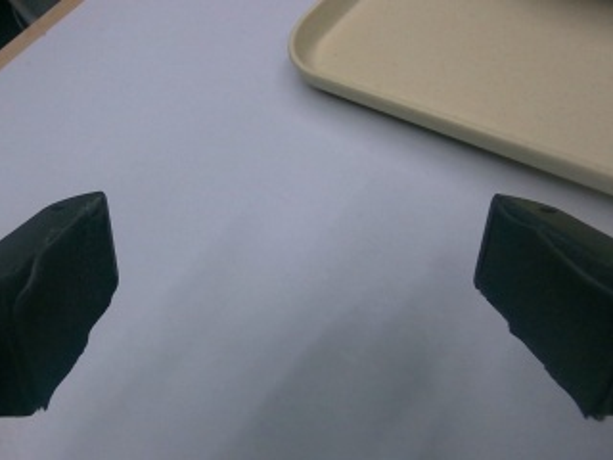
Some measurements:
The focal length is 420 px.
[INFO] pixel (x=215, y=351) observed depth: 136 millimeters
[INFO] depth of pixel (x=136, y=275): 162 millimeters
[INFO] pixel (x=506, y=77) z distance from camera: 166 millimeters
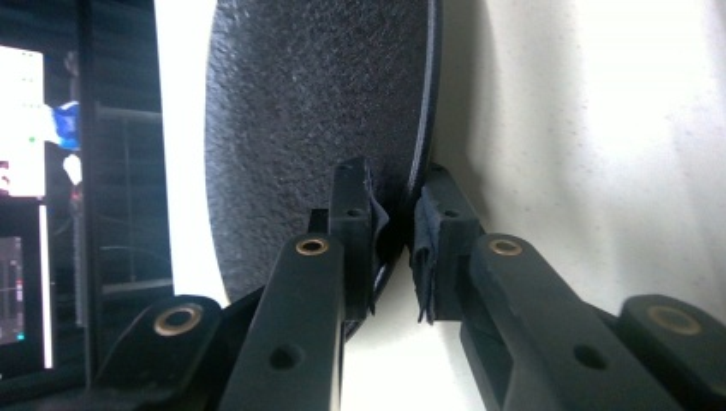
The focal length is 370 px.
[INFO] pixel (x=141, y=28) observed depth: 1740 millimeters
[INFO] depth of pixel (x=24, y=29): 1392 millimeters
[INFO] pixel (x=149, y=124) z distance from camera: 1719 millimeters
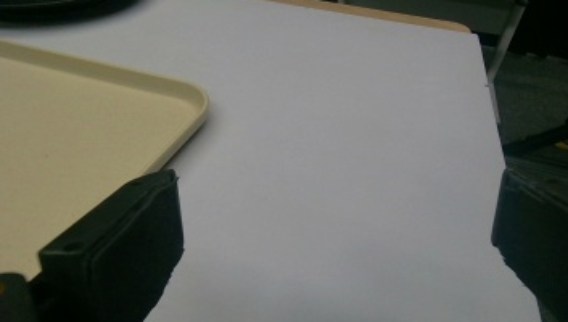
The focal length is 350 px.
[INFO] pixel (x=378, y=168) observed depth: 227 millimeters
[INFO] depth of pixel (x=98, y=171): 216 millimeters
[INFO] pixel (x=295, y=90) z distance from camera: 295 millimeters
